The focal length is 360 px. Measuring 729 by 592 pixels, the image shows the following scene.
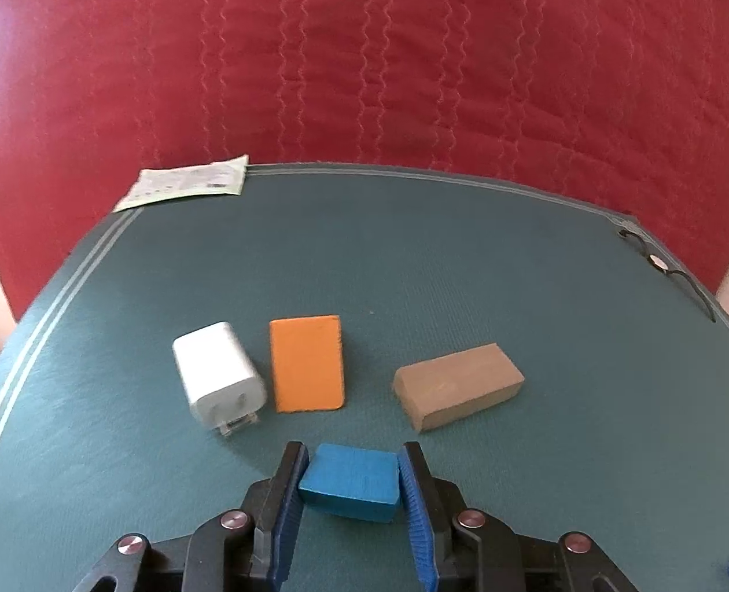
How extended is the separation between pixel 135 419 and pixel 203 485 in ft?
0.165

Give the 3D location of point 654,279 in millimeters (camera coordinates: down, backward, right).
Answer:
(-38, -316, 334)

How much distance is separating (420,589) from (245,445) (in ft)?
0.293

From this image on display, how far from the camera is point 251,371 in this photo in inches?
5.32

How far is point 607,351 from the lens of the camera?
0.667 ft

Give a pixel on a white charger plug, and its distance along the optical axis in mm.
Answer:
[217, 373], 133 mm

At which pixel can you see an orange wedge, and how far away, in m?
(306, 363), 0.150 m

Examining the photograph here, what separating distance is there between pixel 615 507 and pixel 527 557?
10.7cm

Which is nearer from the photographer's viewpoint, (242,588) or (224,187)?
(242,588)

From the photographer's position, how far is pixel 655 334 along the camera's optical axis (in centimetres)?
23.0

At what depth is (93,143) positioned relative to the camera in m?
0.366

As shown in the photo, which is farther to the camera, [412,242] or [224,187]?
[224,187]

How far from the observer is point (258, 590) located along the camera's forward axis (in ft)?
0.174

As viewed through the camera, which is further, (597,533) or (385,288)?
(385,288)

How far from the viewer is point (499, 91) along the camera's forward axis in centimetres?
40.3

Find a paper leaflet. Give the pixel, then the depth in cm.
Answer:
[187,187], 33.9 cm

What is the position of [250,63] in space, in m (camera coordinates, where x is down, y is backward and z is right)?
(-0.295, -0.359, -0.134)

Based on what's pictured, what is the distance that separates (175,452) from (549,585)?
14.2 cm

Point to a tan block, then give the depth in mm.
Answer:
[457, 385], 151 mm

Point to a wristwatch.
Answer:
(662,268)

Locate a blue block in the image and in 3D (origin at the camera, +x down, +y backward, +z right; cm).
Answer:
[349,482], at (5.4, -9.4, -0.4)

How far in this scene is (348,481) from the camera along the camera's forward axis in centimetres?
9.4

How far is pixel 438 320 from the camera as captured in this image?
0.679 ft
